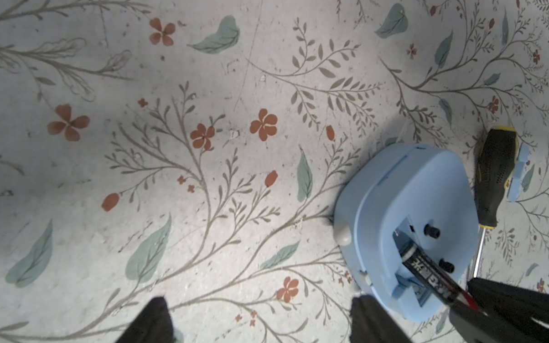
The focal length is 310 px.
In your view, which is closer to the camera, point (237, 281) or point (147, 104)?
point (147, 104)

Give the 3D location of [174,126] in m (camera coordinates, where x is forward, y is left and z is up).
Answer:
(0.140, 0.047, 0.020)

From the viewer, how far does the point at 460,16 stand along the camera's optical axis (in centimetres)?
24.4

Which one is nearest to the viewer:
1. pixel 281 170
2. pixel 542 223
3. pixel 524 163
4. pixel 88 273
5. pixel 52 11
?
pixel 52 11

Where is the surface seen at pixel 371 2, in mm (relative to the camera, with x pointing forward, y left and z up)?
(194, -63, 103)

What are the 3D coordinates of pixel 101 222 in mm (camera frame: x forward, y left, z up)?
(131, 75, -20)

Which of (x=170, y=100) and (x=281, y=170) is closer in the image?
(x=170, y=100)

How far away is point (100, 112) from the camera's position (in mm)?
123

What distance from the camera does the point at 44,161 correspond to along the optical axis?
116 millimetres

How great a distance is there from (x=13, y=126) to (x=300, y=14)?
14.4cm

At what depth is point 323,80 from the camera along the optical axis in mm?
183

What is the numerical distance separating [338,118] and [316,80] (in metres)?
0.03

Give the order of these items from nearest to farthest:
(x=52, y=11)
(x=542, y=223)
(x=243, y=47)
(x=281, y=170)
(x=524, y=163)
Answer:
(x=52, y=11), (x=243, y=47), (x=281, y=170), (x=524, y=163), (x=542, y=223)

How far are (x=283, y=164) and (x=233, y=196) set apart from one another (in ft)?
0.11

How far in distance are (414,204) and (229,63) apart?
5.00 inches

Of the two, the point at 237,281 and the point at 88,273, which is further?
the point at 237,281

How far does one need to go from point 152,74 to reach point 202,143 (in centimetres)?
3.8

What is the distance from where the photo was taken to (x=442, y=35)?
23.5 cm

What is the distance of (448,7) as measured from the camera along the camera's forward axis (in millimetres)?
235

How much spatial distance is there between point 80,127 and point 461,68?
27.6cm

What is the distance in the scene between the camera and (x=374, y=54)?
0.660 feet

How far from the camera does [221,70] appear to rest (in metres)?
0.15

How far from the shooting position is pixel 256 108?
16.2 centimetres
